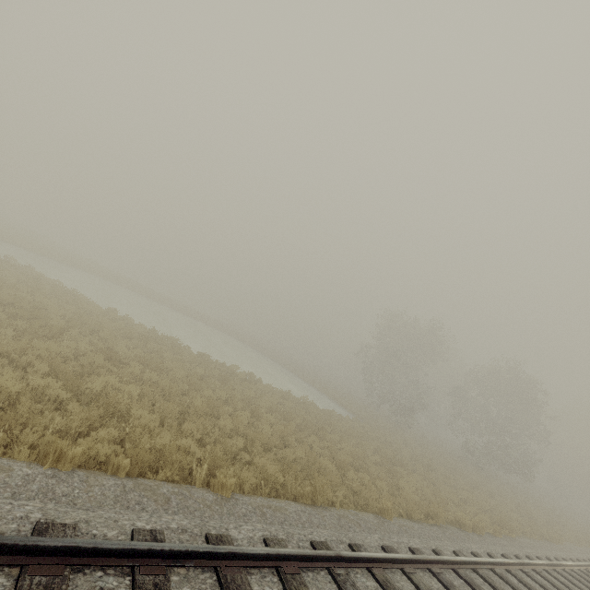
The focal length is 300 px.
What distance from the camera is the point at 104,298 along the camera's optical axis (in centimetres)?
2598

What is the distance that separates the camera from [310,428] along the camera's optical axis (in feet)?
48.1

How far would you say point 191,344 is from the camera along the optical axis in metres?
25.2

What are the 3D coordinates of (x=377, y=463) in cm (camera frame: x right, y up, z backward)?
(402, -819, -1436)

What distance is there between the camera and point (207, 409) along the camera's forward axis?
9.70 metres

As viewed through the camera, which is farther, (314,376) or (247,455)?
(314,376)

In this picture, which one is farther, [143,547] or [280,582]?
[280,582]

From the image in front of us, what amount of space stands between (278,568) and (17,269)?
68.1 feet

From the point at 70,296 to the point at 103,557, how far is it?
55.8ft

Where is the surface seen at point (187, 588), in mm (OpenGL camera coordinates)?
(-1282, -3505, -3521)

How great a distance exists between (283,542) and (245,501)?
129 cm

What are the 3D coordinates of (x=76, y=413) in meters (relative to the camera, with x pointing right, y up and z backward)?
(-4.69, -2.55, -6.34)

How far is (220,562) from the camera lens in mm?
3998

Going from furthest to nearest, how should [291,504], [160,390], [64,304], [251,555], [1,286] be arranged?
[64,304] → [1,286] → [160,390] → [291,504] → [251,555]

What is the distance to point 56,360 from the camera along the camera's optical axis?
7.92m

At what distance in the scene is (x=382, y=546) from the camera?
6.49 meters

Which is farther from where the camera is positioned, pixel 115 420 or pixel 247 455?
pixel 247 455

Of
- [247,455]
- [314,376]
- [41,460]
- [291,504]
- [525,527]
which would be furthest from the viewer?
[314,376]

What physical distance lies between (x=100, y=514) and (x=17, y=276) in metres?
16.9
